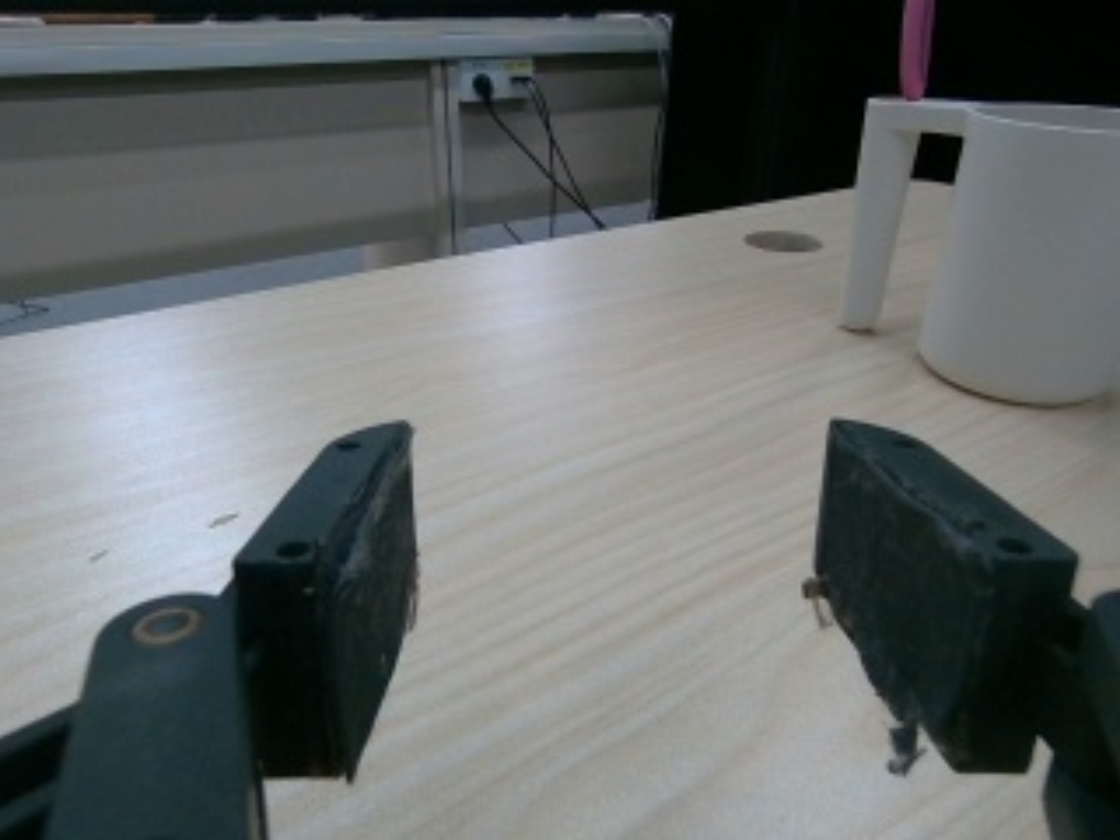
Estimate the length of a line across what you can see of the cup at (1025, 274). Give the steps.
Physical span ≈ 11.8 cm
Endpoints: (1009, 402), (1048, 107)
Span in the image = sqrt((1048 - 1009)^2 + (402 - 107)^2) = 298 px
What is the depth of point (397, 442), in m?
0.098
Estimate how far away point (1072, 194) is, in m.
0.242
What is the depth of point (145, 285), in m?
1.351
